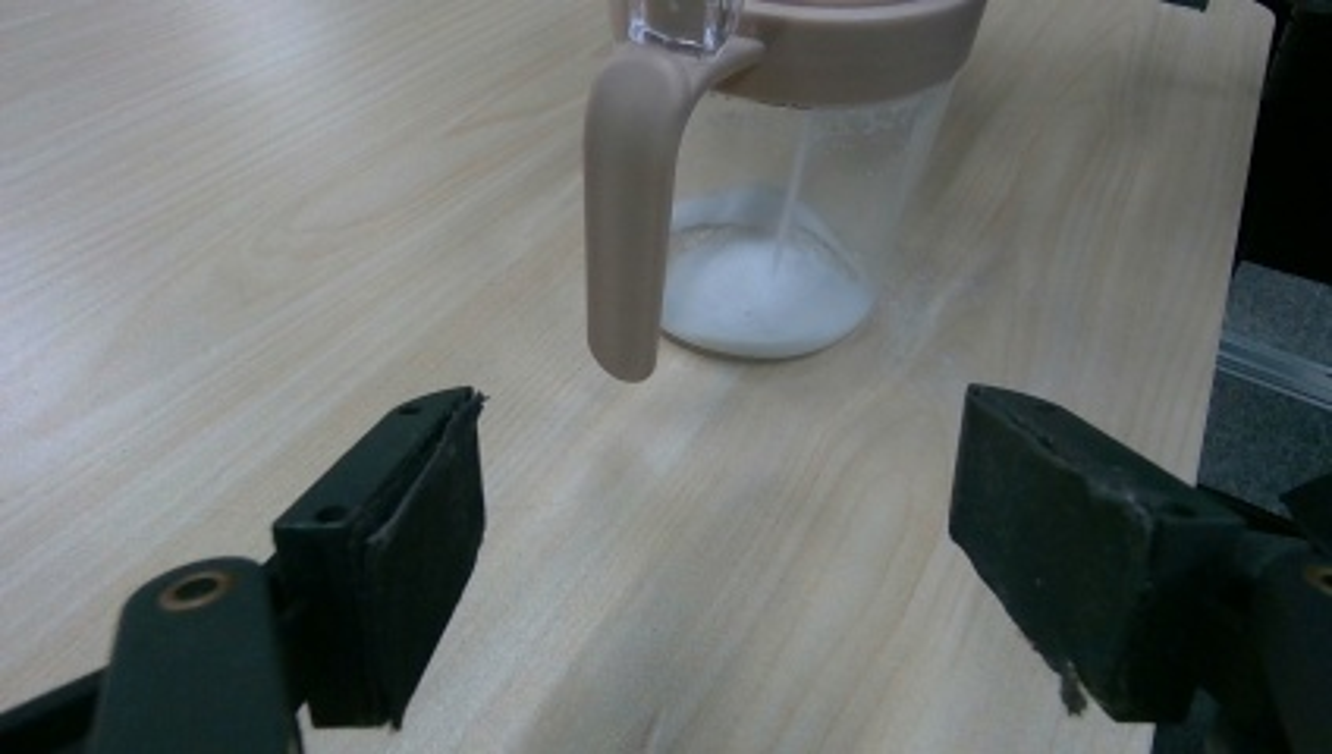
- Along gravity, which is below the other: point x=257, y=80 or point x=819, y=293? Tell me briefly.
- Of point x=257, y=80 and point x=819, y=293, point x=257, y=80 is lower.
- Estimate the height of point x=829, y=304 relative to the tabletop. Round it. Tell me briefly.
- Point x=829, y=304 is 2 cm above the tabletop.
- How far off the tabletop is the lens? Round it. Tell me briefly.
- The camera is 14 cm above the tabletop.
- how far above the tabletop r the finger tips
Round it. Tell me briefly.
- The tool tip's height over the tabletop is 5 cm.
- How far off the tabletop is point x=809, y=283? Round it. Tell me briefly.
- Measured up from the tabletop, point x=809, y=283 is at 3 cm.
